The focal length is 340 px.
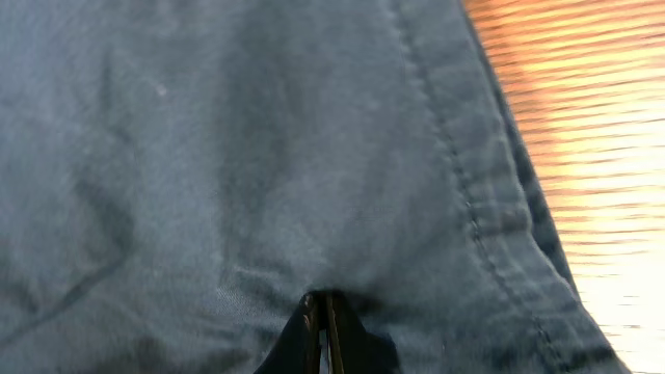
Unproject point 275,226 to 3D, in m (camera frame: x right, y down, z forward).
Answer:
(-0.015, 0.011, 0.093)

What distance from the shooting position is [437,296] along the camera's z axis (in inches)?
3.35

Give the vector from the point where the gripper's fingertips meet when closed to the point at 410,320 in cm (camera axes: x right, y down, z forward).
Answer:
(2.2, 0.1, -0.6)

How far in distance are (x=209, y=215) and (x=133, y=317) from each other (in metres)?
0.050

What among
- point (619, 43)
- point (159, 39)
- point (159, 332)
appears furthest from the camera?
point (159, 332)

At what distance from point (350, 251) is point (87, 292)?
9.5cm

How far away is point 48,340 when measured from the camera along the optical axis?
126 mm

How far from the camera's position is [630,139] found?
0.235 feet

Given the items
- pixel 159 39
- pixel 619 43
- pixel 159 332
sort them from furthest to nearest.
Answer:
pixel 159 332 → pixel 159 39 → pixel 619 43

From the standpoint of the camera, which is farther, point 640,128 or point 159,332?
point 159,332

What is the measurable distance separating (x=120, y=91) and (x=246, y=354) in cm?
8.8

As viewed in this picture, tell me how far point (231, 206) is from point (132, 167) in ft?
0.110

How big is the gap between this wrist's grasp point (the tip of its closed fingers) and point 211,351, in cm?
4.4

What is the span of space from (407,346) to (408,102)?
0.064 m

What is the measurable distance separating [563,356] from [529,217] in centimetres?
3.7

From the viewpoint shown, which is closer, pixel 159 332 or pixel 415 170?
pixel 415 170

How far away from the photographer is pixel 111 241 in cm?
10.8

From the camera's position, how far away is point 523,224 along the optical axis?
0.259 feet

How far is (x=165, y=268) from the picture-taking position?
10.4cm

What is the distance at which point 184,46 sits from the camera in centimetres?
8.8

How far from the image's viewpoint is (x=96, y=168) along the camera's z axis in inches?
4.07

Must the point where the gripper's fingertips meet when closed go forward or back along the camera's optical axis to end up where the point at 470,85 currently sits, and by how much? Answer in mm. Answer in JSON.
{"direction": "back", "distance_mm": 19}

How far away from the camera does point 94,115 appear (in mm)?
100

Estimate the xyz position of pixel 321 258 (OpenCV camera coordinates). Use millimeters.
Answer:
(-2, 19, 90)

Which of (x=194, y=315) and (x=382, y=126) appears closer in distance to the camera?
(x=382, y=126)

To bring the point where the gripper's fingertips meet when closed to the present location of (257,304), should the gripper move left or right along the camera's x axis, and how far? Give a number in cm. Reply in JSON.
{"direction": "left", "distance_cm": 2.1}

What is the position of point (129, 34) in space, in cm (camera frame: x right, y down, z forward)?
(-5.4, -4.1, 9.1)
